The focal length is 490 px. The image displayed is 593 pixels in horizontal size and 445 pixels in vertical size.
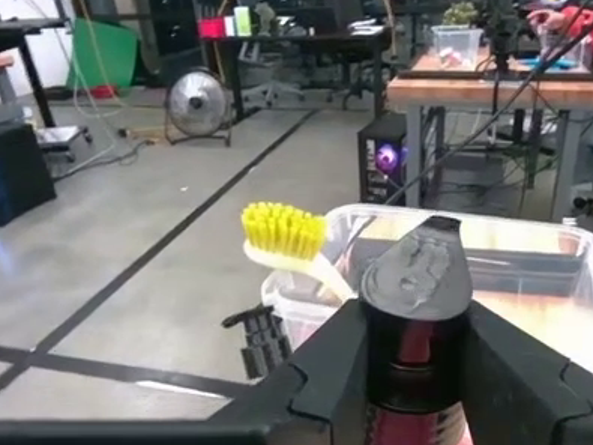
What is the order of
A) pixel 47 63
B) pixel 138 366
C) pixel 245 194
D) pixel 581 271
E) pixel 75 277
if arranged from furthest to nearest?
pixel 47 63 → pixel 245 194 → pixel 75 277 → pixel 138 366 → pixel 581 271

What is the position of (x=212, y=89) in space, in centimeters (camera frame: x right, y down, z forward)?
(-58.7, -95.2, 365.3)

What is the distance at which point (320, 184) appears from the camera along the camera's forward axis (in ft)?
9.841

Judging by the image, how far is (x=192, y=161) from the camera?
364.9 centimetres

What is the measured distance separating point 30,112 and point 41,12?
2.291ft

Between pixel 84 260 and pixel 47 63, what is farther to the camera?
pixel 47 63

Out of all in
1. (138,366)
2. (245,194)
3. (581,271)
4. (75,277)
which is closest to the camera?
(581,271)

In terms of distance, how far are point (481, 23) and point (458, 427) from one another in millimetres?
2164

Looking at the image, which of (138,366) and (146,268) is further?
(146,268)

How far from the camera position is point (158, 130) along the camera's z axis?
400.4 cm

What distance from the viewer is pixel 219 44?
3.941 m

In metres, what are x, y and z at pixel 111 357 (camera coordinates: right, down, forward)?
(-0.637, 0.472, 1.790)

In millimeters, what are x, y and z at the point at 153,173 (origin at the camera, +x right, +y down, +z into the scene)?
(-948, -327, 3485)

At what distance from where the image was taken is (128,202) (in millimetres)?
3052

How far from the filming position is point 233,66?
401.7 cm

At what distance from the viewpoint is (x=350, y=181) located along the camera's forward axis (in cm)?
300.3

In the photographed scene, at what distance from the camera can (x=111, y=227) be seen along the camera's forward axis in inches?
108.93

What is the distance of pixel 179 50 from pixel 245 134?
4.859 feet

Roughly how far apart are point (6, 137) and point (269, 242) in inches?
116.69

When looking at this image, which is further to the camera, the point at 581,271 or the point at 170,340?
the point at 170,340

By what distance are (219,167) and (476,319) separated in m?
3.438

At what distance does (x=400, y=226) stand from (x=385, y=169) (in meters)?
1.846

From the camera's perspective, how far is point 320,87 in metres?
4.577
